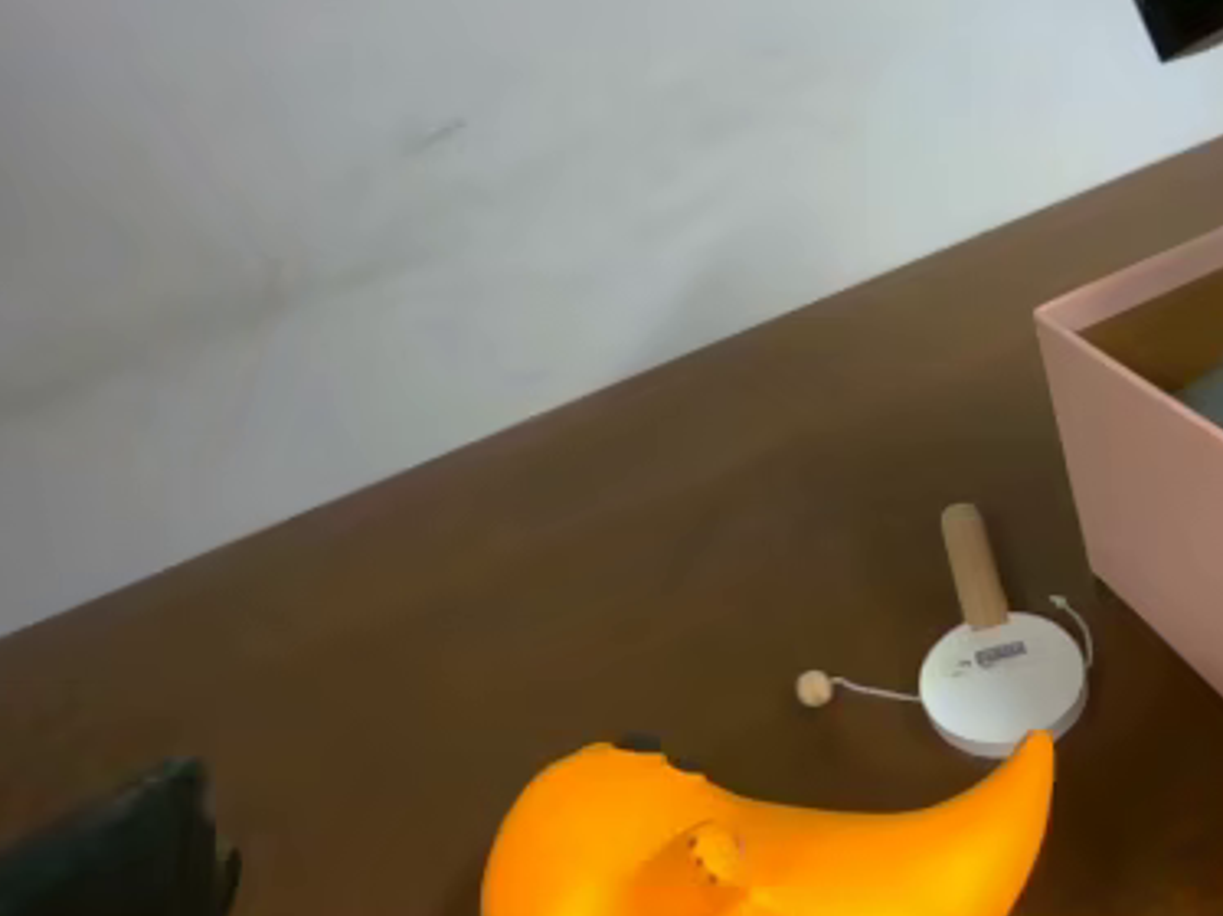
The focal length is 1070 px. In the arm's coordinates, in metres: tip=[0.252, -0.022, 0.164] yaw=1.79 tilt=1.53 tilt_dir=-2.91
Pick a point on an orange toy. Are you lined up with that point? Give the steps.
Orange toy: at (668, 884)
Going straight down, the gripper lands: below the image
Error right in the image ≈ -0.056 m
Error up in the image ≈ 0.091 m
Image right, in the arm's axes = (cos(yaw), sin(yaw)) = (cos(1.79), sin(1.79)) = (-0.217, 0.976)
Image up, in the arm's axes = (-sin(yaw), cos(yaw)) = (-0.976, -0.217)
Move = error right * image right + error up * image up = -0.056 * (-0.217, 0.976) + 0.091 * (-0.976, -0.217) = (-0.077, -0.074) m
New position = tip + move = (0.252, -0.022) + (-0.077, -0.074) = (0.175, -0.096) m
Distance to move = sqrt((-0.077)^2 + (-0.074)^2) = 0.107 m
Lined up (within 0.02 m)? 0.107 >= 0.02, so no
